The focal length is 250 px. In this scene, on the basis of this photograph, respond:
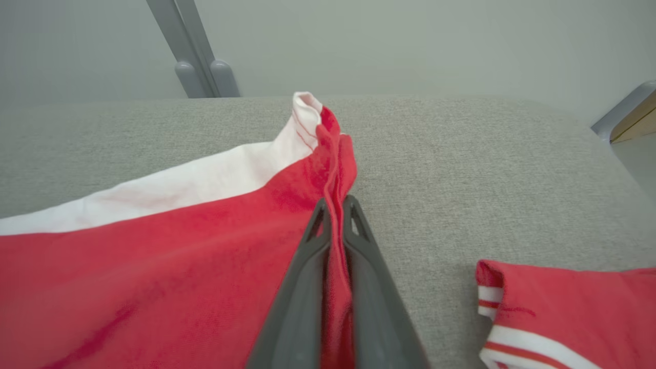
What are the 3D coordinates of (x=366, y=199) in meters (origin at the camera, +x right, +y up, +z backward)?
(0.027, -0.011, -0.183)

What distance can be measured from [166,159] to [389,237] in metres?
0.180

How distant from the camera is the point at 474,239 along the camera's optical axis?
0.171 meters

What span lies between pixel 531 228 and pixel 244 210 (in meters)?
0.198

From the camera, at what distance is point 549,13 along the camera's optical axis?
417 mm

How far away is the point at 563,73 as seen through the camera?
0.516 meters

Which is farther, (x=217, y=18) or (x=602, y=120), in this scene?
(x=602, y=120)

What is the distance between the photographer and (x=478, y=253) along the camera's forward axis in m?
0.165

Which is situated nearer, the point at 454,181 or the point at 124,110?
the point at 454,181

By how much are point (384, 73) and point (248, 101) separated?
14.08 inches

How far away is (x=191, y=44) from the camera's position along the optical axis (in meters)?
0.456

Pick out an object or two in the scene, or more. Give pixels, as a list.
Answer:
- garment [154,267]

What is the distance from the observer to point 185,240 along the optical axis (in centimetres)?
14.7

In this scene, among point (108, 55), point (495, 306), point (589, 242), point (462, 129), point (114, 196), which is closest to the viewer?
point (495, 306)

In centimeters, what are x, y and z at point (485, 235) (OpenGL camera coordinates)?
(10.7, -3.5, -17.3)

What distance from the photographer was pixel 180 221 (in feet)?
0.499

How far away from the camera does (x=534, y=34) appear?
0.448 m

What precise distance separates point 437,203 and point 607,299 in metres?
0.103
